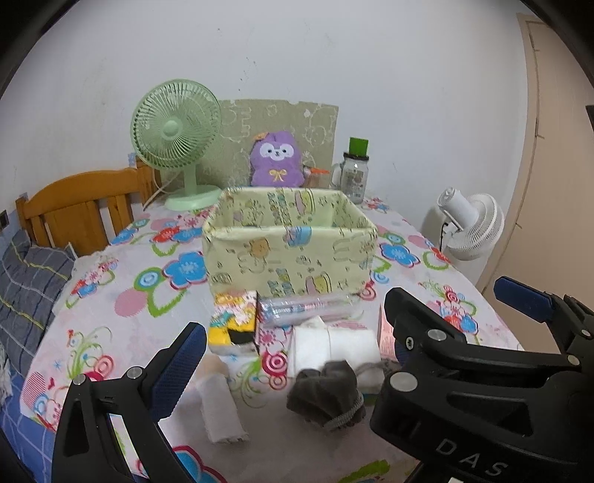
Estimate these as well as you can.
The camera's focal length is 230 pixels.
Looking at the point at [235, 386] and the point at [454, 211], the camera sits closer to the point at [235, 386].
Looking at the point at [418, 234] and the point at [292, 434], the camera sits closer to the point at [292, 434].
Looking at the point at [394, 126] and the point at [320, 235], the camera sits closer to the point at [320, 235].
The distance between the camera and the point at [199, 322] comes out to 24.1 cm.
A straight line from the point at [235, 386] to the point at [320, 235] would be 17.2 cm long.
